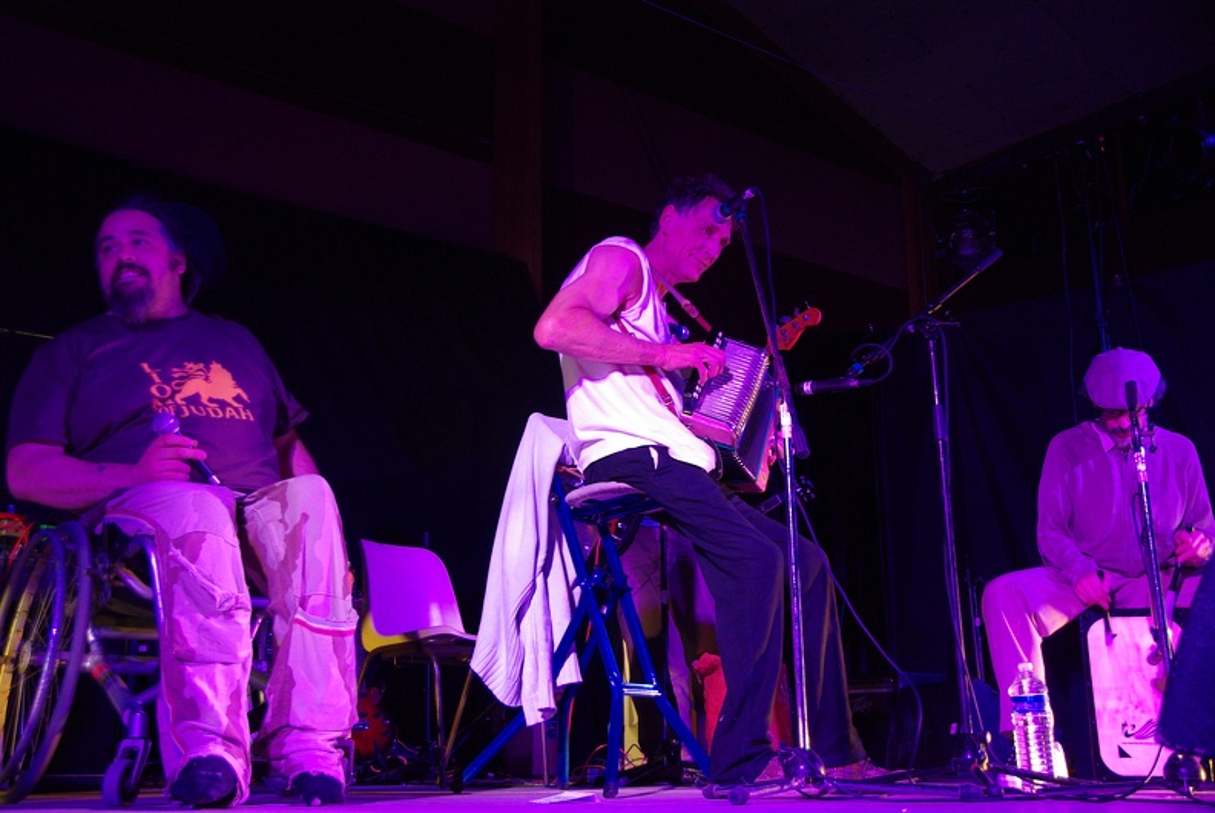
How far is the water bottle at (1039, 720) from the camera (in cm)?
349.6
